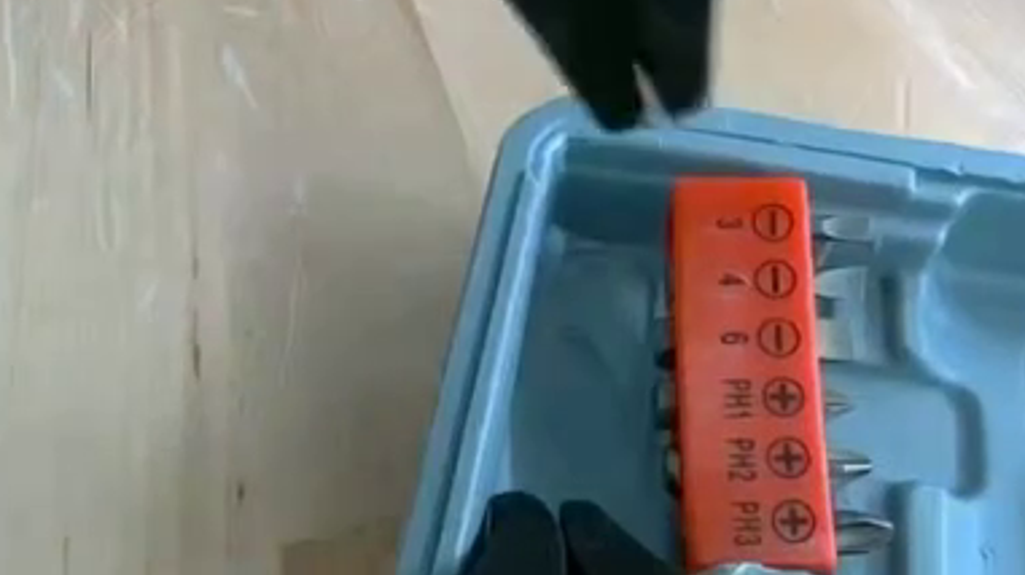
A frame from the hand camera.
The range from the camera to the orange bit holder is 0.12 metres.
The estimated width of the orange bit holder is 0.02 metres.
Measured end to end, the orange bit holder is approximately 0.05 metres.
